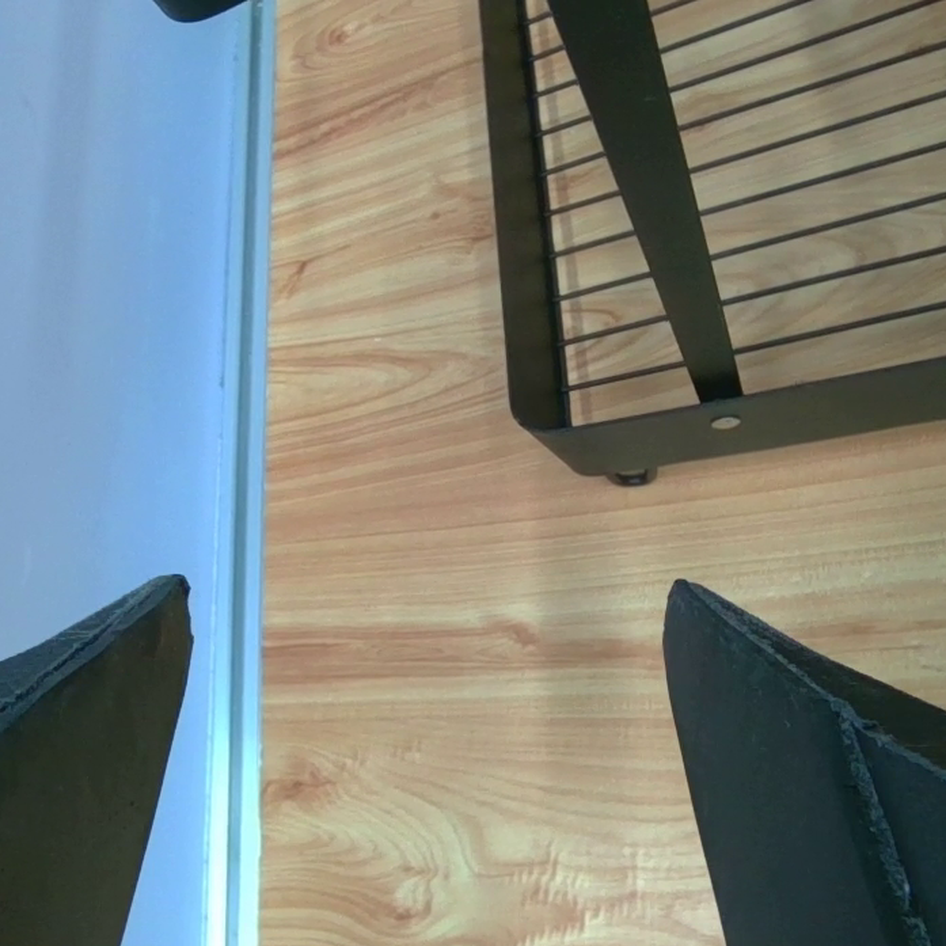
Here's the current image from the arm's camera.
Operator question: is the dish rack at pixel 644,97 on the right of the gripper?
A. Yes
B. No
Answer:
A.
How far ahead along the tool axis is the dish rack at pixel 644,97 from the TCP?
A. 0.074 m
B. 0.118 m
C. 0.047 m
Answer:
C.
